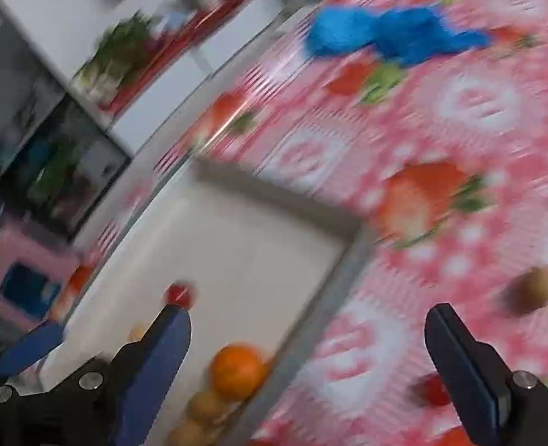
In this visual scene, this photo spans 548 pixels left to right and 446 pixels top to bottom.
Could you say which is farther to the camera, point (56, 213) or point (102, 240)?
point (56, 213)

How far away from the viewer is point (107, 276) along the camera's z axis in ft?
1.025

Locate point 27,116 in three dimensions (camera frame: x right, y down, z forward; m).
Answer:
(-1.048, -0.433, 1.147)

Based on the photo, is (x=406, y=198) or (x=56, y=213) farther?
(x=56, y=213)

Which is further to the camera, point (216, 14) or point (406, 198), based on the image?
point (216, 14)

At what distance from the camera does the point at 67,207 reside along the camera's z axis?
1.371 metres

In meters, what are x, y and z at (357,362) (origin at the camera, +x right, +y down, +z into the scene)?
(0.051, 0.087, 0.201)

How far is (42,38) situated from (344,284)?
172.9 cm

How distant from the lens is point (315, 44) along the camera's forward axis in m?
0.394

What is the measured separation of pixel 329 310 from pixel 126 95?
1.504 m

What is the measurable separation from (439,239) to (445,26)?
0.281 m

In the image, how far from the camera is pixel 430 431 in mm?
158

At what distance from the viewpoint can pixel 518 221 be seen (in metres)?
0.197

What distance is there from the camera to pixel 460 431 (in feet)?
0.492

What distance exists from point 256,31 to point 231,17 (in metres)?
0.189

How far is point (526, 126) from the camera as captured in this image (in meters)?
0.229

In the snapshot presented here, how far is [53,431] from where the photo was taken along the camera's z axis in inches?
2.40

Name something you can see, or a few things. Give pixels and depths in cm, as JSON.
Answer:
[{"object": "brown fruit", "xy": [532, 289], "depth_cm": 15.7}, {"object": "red fruit", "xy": [431, 390], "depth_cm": 17.0}]
